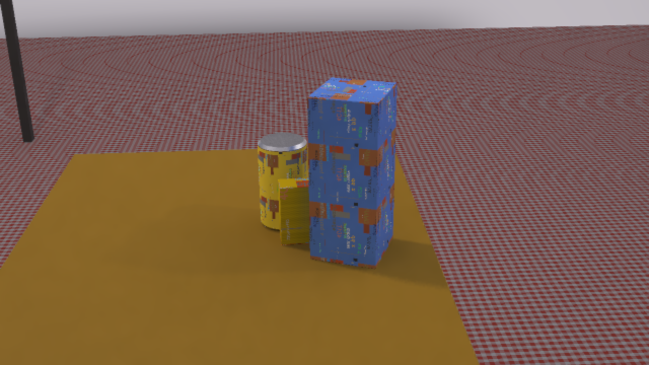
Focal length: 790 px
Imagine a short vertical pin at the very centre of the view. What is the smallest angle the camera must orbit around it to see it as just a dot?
67°
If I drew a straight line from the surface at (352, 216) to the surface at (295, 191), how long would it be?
9.2 cm
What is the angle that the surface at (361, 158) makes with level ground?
90°
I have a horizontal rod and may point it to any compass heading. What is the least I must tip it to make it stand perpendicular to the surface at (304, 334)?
90°
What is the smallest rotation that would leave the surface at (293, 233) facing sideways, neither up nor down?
0°
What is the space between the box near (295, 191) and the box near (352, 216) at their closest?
0.5 cm
